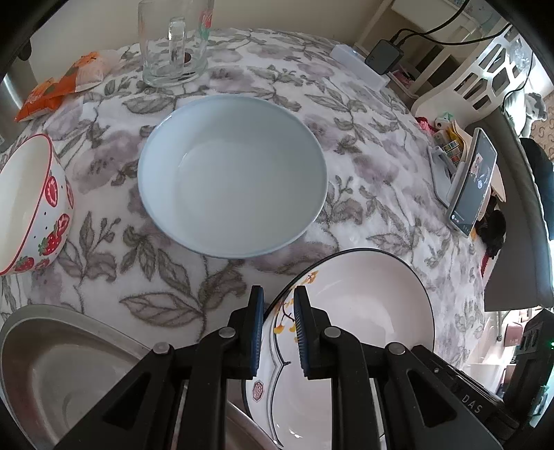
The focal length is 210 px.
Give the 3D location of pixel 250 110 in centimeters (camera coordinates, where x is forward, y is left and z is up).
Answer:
(13.3, 1.8, 9.1)

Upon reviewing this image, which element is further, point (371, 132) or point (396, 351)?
point (371, 132)

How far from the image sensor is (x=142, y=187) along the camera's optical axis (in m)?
0.094

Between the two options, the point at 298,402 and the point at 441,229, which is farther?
the point at 441,229

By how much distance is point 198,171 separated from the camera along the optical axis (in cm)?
13.5

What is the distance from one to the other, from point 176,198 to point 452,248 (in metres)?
0.334

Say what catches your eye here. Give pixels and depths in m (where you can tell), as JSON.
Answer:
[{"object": "metal basin", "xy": [69, 363]}, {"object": "strawberry-patterned bowl", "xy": [35, 208]}, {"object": "white plate", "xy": [364, 305], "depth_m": 0.162}, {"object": "phone", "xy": [474, 183]}, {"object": "pale blue bowl", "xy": [232, 180], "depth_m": 0.141}, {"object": "glass mug", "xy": [173, 42]}]

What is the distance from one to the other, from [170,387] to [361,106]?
1.123 ft

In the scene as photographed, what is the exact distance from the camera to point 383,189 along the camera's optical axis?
20.7 centimetres

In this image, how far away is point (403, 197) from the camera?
21.4 cm

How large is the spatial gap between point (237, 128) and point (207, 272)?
0.348ft

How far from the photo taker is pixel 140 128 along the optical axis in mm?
153

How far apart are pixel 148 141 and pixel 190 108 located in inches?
1.49

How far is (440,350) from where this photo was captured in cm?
18.2

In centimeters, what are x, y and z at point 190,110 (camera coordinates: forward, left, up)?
(11.6, 5.7, 8.6)

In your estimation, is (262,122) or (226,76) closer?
(262,122)

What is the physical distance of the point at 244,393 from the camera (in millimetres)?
100

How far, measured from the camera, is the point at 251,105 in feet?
0.428
